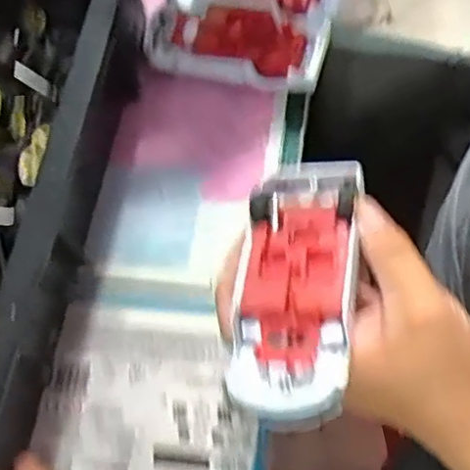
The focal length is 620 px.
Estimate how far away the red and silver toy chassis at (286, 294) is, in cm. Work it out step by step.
Endpoints: (306, 161), (281, 430)
Actual span ≈ 12.6 cm
Span in pixels = √((306 − 281)² + (430 − 161)²) = 270 px
Depth = focal length × actual span ÷ span in pixels = 620 × 12.6 ÷ 270 = 28.9 cm
